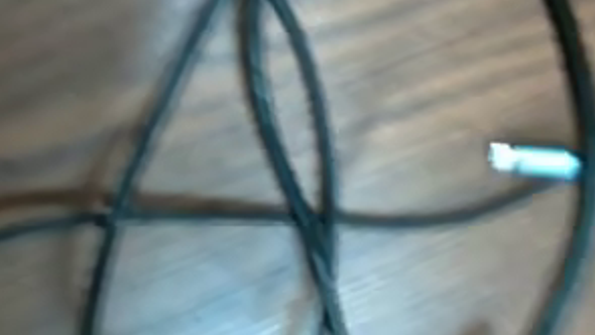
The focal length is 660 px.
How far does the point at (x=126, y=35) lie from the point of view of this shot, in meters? 0.177
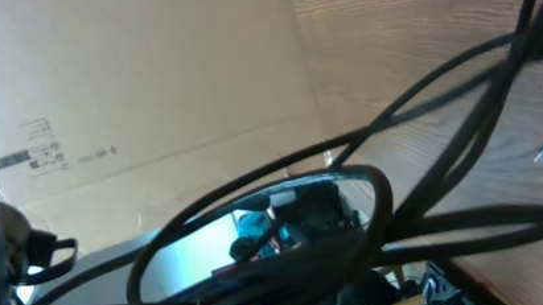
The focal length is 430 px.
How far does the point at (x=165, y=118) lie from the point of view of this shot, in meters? 0.926
